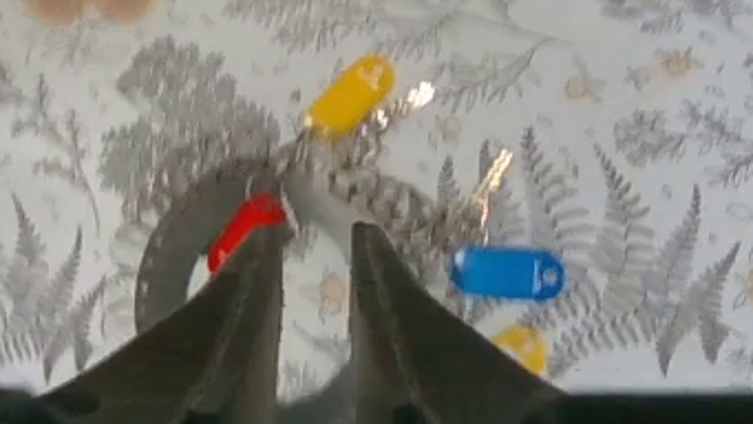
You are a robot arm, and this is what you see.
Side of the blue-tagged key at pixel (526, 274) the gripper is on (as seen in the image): left
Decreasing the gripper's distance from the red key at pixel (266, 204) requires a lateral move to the left.
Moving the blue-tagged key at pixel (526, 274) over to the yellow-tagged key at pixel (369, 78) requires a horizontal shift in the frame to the left.
